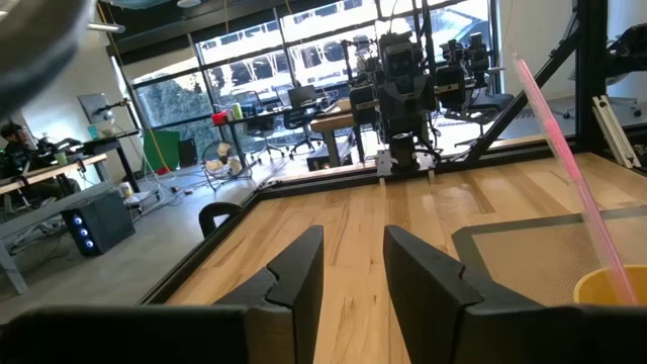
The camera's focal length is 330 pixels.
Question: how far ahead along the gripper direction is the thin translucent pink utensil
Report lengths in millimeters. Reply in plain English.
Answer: It's 70 millimetres.

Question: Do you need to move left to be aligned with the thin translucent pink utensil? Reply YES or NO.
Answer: NO

